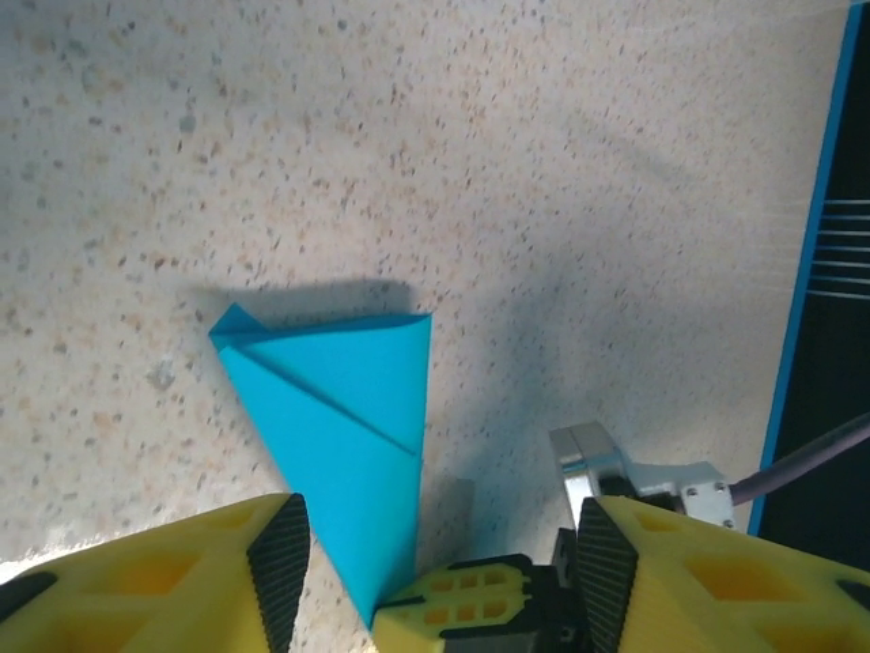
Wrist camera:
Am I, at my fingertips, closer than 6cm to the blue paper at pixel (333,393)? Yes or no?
no
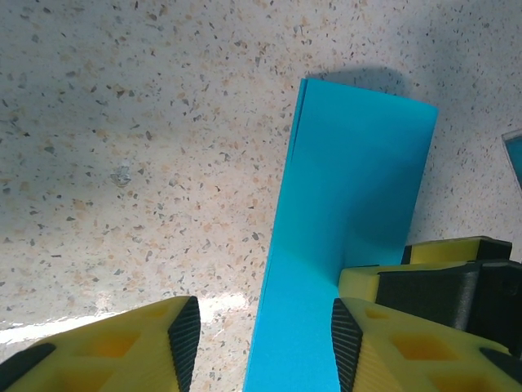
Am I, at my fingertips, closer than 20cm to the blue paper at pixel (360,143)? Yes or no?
yes
